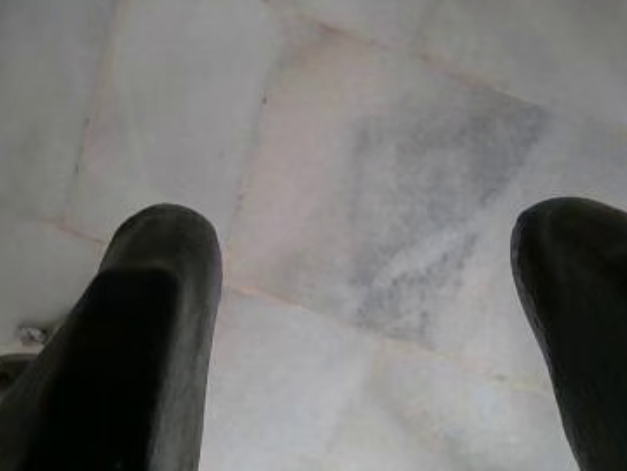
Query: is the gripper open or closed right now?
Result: Open
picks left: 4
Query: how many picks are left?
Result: 4 picks
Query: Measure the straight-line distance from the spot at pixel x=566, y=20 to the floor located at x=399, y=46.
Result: 17.5 centimetres
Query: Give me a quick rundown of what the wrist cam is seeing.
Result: The camera is looking at pale, marble-like tiles with grey patches and pinkish-tan seams. Two dark gripper fingers come in from the lower left and lower right, with nothing between them. There's a small, unclear bit of something at the left edge.
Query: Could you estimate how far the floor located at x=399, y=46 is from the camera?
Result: 67.5 centimetres
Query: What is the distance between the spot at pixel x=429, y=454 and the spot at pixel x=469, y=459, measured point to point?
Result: 4.0 centimetres
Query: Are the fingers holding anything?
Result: No, nothing held.
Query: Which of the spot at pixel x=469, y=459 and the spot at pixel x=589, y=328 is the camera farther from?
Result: The spot at pixel x=469, y=459
